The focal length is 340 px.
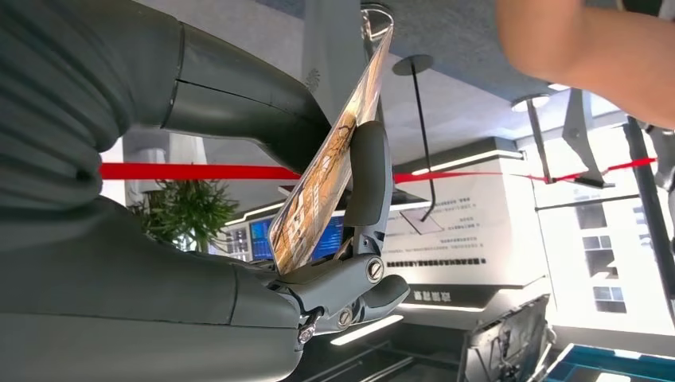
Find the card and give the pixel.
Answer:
(331, 163)

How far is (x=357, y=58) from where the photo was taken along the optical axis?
137.5 cm
